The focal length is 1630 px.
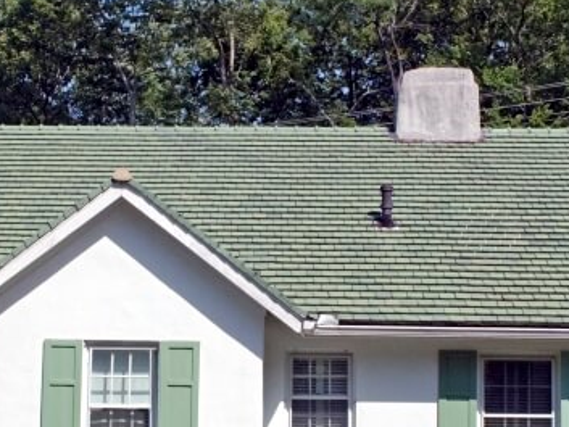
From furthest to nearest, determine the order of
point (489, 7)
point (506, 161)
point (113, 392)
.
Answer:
1. point (489, 7)
2. point (506, 161)
3. point (113, 392)

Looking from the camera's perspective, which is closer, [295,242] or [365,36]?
[295,242]

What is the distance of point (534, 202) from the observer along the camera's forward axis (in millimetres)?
23490

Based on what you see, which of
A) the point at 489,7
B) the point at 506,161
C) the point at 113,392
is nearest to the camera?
the point at 113,392

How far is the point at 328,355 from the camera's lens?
21087 millimetres

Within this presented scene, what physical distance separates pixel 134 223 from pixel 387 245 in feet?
13.0

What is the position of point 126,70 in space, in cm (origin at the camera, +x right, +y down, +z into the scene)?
(-480, -436, 4966)

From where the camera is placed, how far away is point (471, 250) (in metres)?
22.2

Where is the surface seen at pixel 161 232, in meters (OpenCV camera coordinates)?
(-1.50, 0.24, 19.92)

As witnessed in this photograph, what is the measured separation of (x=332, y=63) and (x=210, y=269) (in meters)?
30.9

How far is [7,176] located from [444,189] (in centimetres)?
652

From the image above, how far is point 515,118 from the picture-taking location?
144ft

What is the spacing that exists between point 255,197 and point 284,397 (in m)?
3.76

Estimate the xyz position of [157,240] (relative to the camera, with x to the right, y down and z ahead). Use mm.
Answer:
(-1569, 338, 20043)

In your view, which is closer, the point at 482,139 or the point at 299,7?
the point at 482,139

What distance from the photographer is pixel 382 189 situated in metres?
22.6

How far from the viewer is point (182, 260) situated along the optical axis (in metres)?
20.0

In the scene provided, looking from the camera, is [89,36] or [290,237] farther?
[89,36]

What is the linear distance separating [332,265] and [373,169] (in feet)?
9.77

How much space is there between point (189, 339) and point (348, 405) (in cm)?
246

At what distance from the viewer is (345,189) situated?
23816 mm

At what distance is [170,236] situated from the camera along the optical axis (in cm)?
1975

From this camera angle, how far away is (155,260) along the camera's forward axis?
20.0 meters
